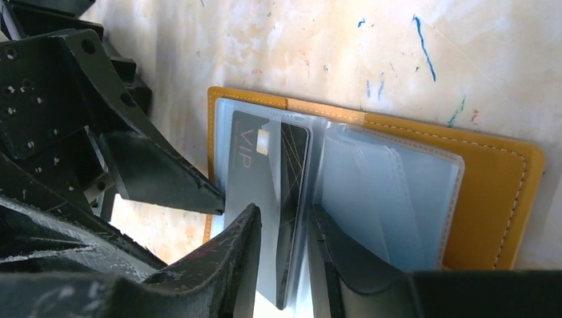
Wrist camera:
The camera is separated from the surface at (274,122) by 15.6 centimetres.
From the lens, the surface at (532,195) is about 9.4 centimetres away.
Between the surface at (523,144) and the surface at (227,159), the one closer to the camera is the surface at (523,144).
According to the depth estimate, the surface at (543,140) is 9.3 centimetres from the camera.
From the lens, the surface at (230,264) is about 8.7 centimetres away.
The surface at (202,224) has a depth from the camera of 22.9 centimetres.
